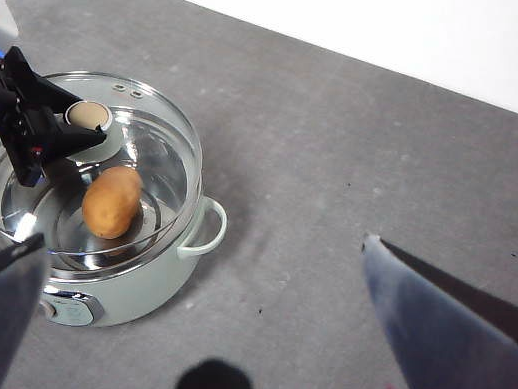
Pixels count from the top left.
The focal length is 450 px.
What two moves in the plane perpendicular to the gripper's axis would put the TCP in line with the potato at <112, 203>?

left by 10.9 cm; down by 16.7 cm

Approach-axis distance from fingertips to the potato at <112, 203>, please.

35.3 cm

